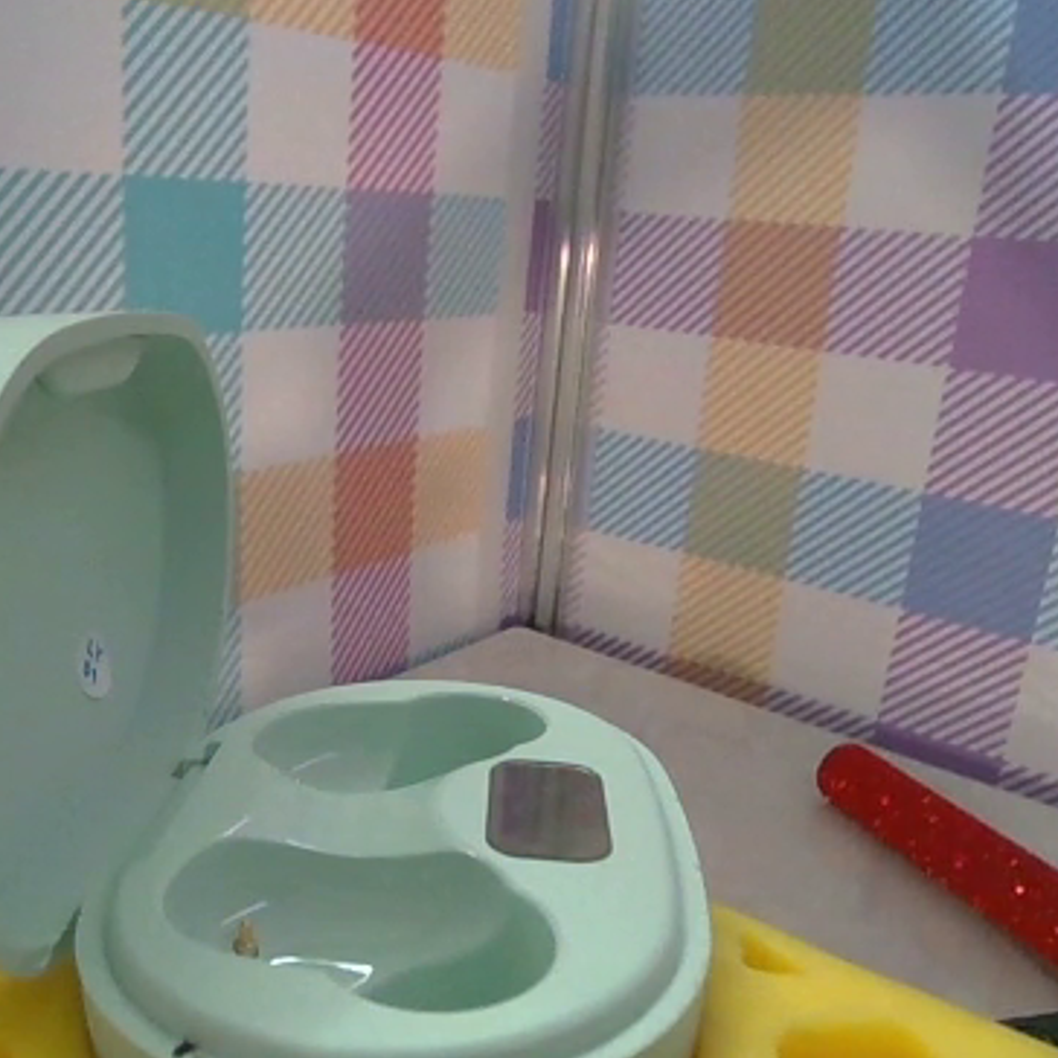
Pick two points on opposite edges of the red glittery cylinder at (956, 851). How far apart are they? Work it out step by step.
True size ≈ 3.9 cm
Opposite edges: (937, 879), (979, 820)
Apparent size = sqrt((979 - 937)^2 + (879 - 820)^2) = 72 px
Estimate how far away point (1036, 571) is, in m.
0.765
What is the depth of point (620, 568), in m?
0.976
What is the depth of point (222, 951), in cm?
7.1
